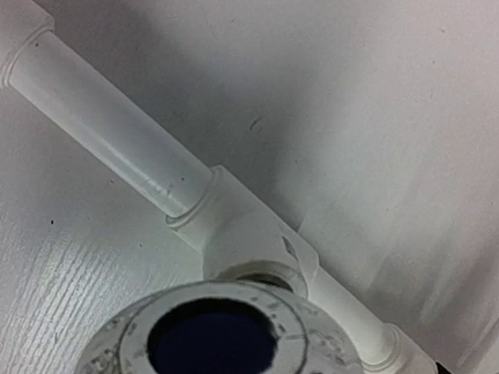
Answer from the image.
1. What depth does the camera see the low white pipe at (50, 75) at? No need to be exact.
About 12 cm
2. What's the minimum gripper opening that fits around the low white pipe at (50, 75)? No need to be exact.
About 2 cm
